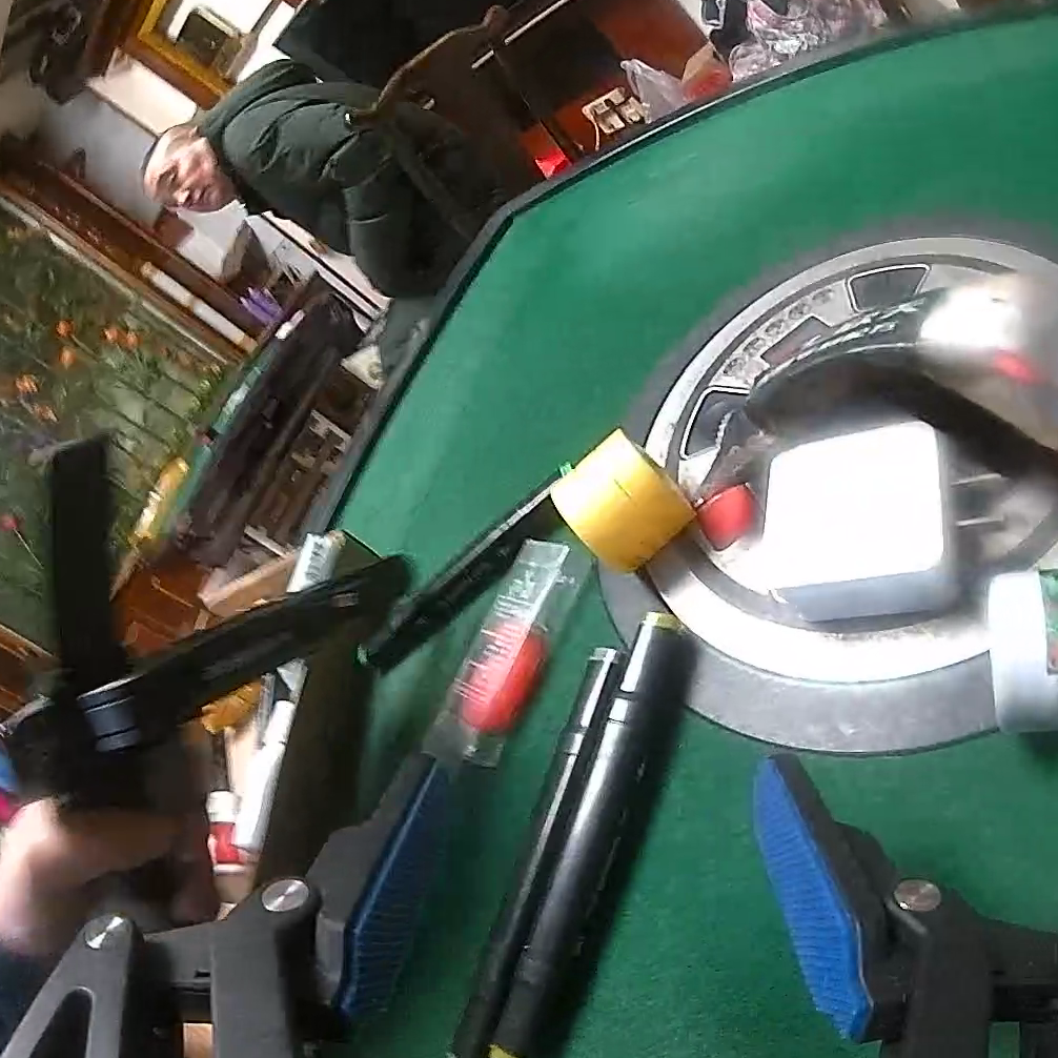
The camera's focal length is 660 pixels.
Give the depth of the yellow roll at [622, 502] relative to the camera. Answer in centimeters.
approximately 20 cm
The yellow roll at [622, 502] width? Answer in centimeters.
approximately 3 cm
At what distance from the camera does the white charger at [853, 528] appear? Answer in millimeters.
approximately 147 mm
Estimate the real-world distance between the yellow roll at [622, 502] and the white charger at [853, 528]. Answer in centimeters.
approximately 8 cm
